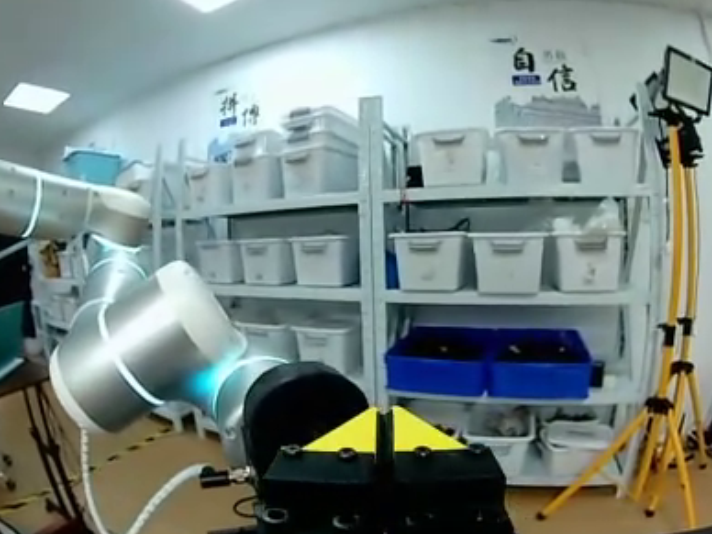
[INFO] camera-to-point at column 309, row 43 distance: 230cm.
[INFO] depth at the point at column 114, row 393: 26cm.
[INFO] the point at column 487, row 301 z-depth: 142cm.
